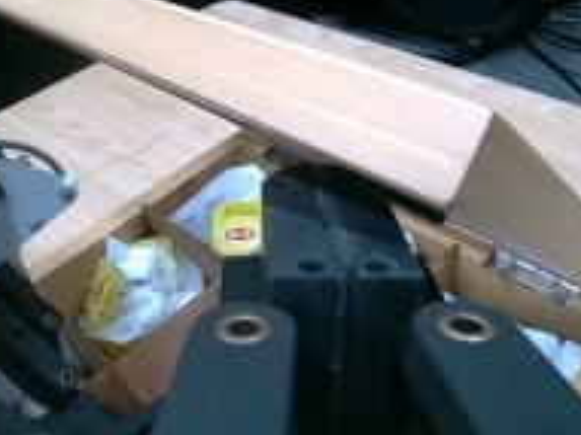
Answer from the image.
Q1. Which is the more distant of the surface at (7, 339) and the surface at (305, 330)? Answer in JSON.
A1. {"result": "surface at (7, 339)"}

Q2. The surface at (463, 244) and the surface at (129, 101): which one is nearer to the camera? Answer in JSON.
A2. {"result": "surface at (463, 244)"}

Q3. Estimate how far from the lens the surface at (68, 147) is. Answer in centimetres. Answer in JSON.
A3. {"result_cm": 51.5}

